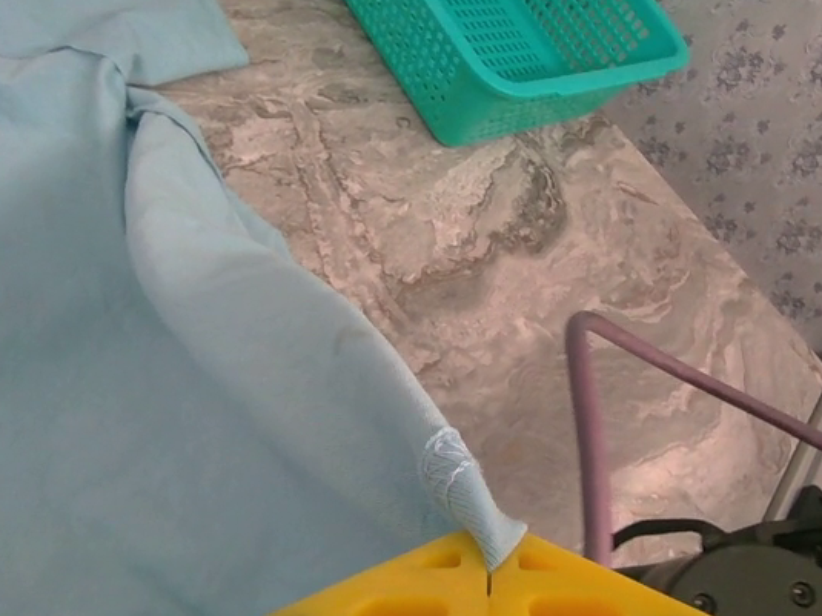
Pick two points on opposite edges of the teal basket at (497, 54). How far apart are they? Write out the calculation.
Actual size ≈ 26.3 cm
Edge pixels: (383, 58), (687, 58)
Size in pixels = 687 − 383 = 304 px
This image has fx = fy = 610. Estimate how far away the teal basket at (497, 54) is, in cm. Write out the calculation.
Distance = focal length × actual size / size in pixels = 610 × 26.3 / 304 = 52.8 cm
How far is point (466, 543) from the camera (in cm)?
8.4
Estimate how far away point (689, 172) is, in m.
0.677
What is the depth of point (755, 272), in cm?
68.8
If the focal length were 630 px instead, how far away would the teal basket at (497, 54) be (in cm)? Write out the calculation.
Distance = focal length × actual size / size in pixels = 630 × 26.3 / 304 = 54.5 cm
